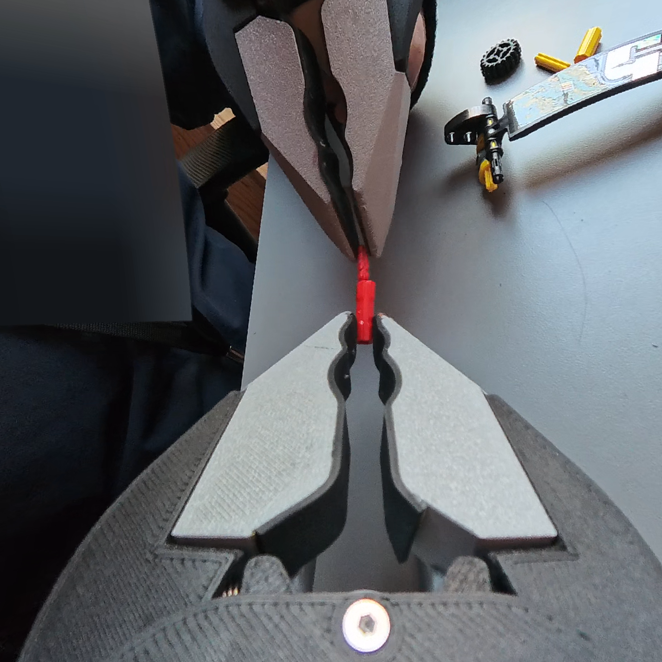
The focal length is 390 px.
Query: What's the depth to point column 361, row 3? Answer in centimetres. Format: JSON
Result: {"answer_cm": 14.6}
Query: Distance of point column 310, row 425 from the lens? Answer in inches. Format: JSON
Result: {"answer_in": 3.4}
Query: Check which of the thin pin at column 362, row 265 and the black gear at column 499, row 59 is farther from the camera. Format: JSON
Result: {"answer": "black gear"}
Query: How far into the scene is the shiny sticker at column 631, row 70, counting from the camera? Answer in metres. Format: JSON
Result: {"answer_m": 0.143}
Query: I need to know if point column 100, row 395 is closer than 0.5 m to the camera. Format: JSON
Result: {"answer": true}
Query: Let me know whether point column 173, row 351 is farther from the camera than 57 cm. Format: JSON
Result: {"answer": false}
